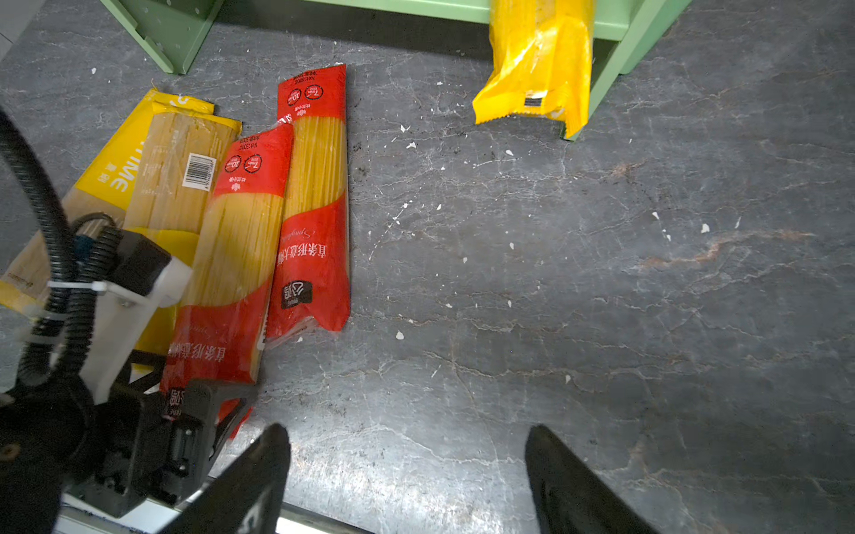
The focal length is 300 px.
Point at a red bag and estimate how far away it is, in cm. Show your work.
Pixel: (241, 240)
Edge pixels: (194, 257), (273, 275)
Size in the image = √((273 − 194)² + (275 − 257)²) = 81 px
Physical size ≈ 7.3 cm
Distance from the camera = focal length × physical size / size in the image = 300 × 7.3 / 81 = 27.0 cm
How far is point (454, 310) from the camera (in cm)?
29.3
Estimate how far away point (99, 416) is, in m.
0.178
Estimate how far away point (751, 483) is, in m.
0.246
